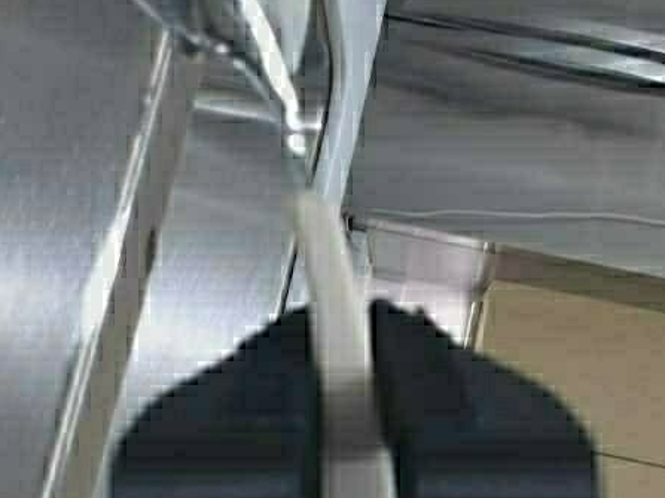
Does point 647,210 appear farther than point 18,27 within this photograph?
Yes

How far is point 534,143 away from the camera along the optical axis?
1897 millimetres

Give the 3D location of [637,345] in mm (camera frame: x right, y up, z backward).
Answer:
(635, -201, -2029)

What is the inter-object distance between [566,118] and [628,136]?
122 mm

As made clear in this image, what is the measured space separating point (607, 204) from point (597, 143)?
0.119 meters

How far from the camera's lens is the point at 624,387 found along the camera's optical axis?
201.9 centimetres

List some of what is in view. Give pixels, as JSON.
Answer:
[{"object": "white handle", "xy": [344, 353]}]

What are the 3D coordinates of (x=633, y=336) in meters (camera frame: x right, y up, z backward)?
(0.626, -0.183, -2.033)

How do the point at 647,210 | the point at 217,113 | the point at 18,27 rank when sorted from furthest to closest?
the point at 647,210 > the point at 217,113 > the point at 18,27

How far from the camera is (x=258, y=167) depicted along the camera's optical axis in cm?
56.8

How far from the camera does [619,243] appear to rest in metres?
1.834

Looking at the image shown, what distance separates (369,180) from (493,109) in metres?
0.276

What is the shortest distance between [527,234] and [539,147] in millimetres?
168

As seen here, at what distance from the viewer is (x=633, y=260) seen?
5.986ft

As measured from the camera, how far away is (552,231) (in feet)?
6.123

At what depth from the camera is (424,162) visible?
1943 mm

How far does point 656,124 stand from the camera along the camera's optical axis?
1.848m

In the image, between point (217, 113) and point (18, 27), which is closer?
point (18, 27)
